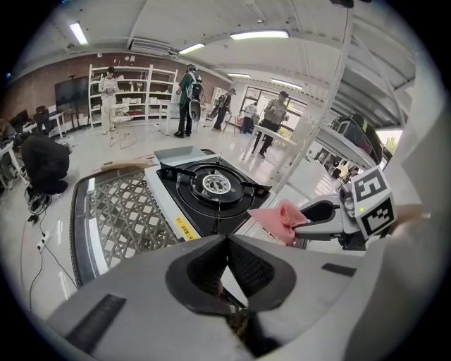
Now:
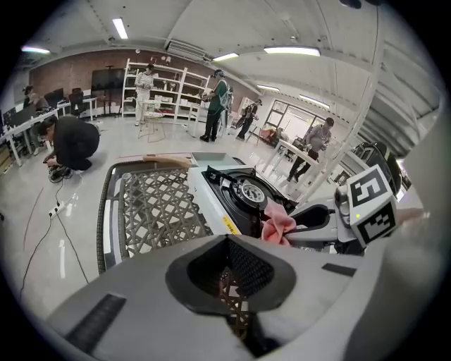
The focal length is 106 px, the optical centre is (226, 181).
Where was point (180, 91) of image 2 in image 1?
[147, 90]
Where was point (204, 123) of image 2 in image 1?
[177, 119]
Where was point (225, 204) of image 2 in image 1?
[180, 203]
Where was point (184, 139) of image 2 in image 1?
[158, 139]
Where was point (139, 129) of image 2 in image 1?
[110, 137]
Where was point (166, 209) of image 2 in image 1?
[130, 218]
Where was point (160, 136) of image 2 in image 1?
[132, 140]
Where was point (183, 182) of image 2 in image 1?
[146, 185]
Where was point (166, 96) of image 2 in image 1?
[134, 98]
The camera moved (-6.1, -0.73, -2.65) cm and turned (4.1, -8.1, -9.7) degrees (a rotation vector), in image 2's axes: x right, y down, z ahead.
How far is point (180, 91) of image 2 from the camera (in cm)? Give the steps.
Same point in image 1: (147, 90)
Lens distortion: too large to triangulate
Depth ≈ 304.9 cm
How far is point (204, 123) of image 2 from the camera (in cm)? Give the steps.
Same point in image 1: (177, 119)
Lens distortion: too large to triangulate
Depth ≈ 380.4 cm
